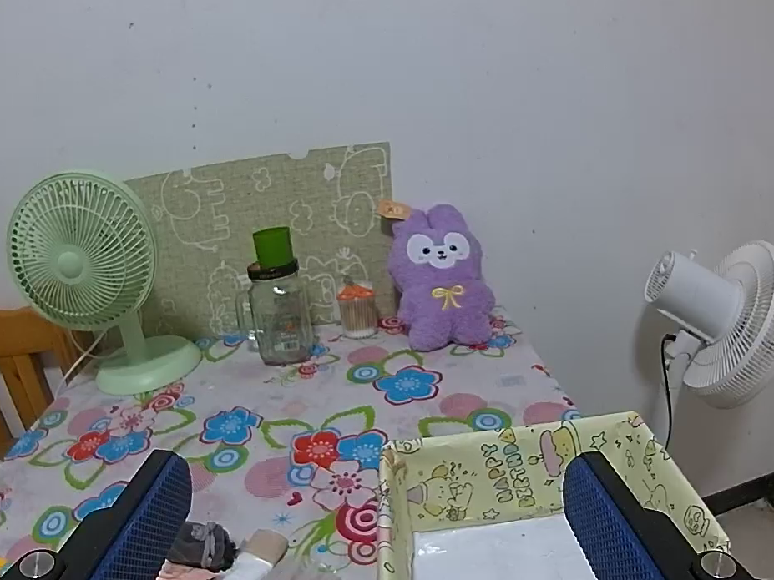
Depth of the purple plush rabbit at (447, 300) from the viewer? about 699 mm
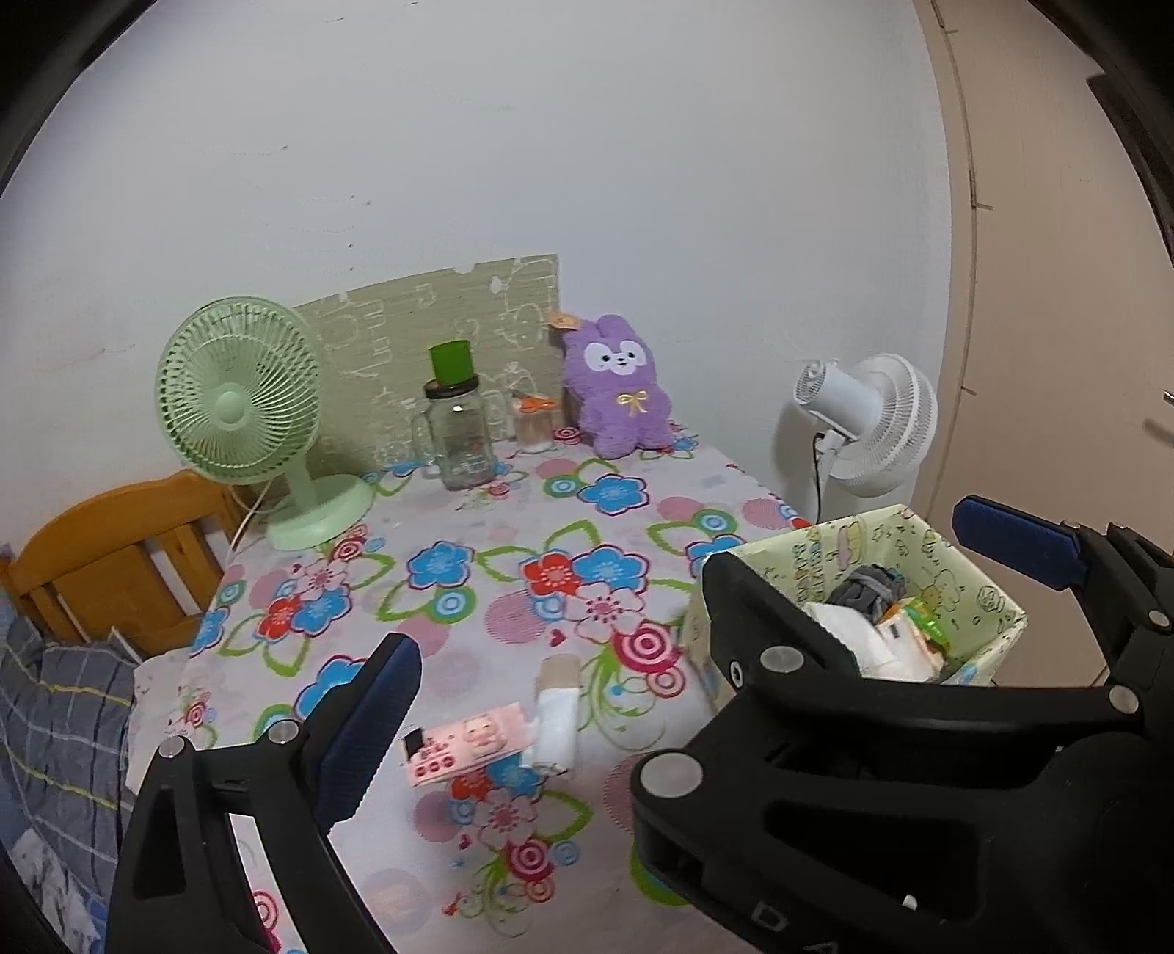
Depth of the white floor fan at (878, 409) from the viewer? about 686 mm
